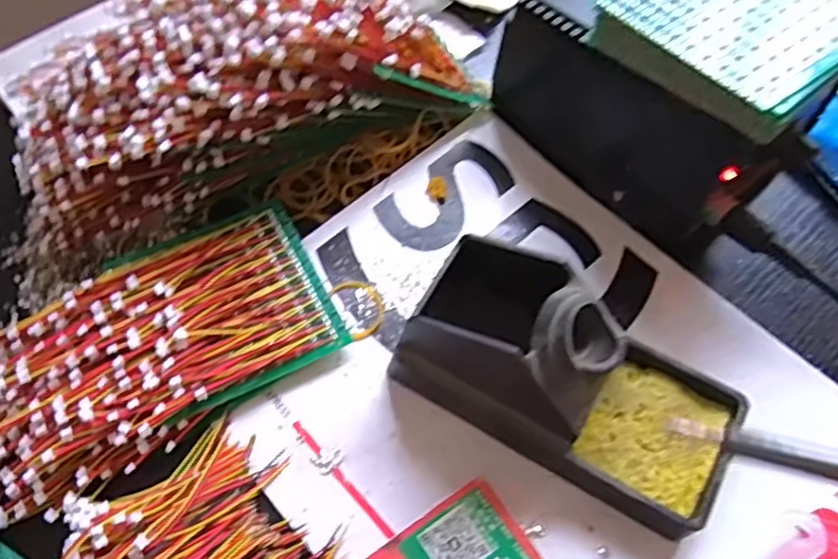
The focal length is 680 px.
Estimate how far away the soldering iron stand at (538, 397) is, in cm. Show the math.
Opposite edges: (426, 291), (727, 466)
Physical span ~ 15.4 cm
Span in the image = sqrt((727 - 426)**2 + (466 - 291)**2) = 348 px
Distance from the camera = focal length * physical span / span in the image = 680 * 15.4 / 348 = 30.1 cm
